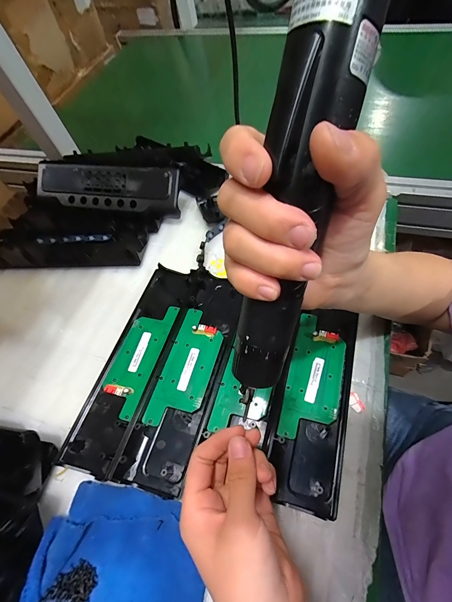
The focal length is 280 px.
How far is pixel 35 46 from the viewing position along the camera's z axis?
3.380 feet

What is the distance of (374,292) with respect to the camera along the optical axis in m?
0.210

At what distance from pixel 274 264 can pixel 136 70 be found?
3.908 feet

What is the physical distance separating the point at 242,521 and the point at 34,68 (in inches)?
55.18

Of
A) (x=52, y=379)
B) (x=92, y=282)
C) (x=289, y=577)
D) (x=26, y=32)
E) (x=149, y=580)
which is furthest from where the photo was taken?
(x=26, y=32)

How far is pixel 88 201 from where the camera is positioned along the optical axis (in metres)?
0.479

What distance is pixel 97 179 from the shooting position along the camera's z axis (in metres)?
0.469

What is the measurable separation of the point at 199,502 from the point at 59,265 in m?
0.398

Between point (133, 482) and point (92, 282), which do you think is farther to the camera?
point (92, 282)

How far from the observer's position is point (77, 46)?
1.176 m

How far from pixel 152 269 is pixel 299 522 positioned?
13.41 inches

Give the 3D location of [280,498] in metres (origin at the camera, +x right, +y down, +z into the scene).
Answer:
(0.050, 0.177, 0.239)

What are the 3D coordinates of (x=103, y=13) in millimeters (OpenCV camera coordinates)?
(-667, -1595, 1774)

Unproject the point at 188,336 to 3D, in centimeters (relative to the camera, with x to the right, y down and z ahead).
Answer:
(-4.2, 4.4, 33.8)

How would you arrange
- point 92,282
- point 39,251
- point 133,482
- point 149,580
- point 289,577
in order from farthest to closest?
point 39,251 → point 92,282 → point 133,482 → point 149,580 → point 289,577

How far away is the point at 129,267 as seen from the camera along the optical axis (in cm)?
42.5

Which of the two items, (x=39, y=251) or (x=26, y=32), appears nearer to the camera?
(x=39, y=251)

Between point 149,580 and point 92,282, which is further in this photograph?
point 92,282

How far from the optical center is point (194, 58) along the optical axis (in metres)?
1.000

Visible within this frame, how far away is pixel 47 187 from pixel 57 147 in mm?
82

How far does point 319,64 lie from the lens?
11.2 cm

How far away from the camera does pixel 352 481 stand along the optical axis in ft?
0.796

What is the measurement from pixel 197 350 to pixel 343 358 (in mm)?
164
